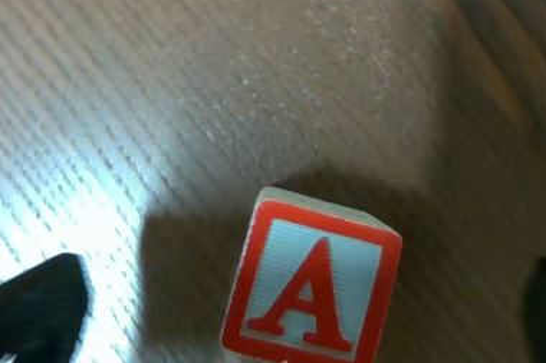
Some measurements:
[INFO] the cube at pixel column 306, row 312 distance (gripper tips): 0.7 cm.
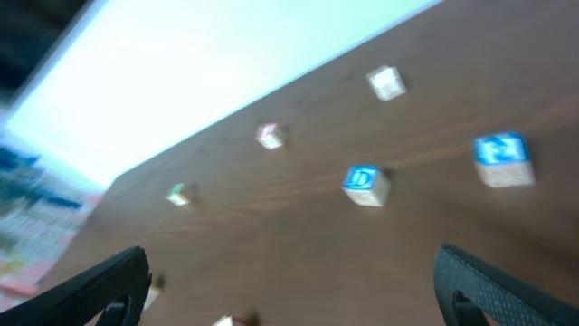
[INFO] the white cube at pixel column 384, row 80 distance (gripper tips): 35.6 cm.
